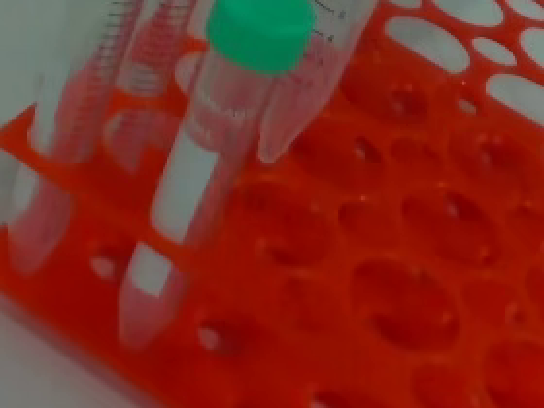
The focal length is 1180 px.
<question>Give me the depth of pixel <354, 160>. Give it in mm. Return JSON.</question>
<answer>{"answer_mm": 330}</answer>
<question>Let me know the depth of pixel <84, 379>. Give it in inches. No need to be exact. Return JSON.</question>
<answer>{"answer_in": 12}</answer>
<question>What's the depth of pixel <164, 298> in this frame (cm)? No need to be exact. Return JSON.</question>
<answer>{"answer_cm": 28}</answer>
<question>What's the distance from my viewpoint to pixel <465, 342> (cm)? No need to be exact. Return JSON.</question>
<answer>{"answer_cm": 28}</answer>
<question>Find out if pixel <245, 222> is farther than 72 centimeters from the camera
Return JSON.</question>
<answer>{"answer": false}</answer>
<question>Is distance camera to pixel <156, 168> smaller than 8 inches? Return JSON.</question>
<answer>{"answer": false}</answer>
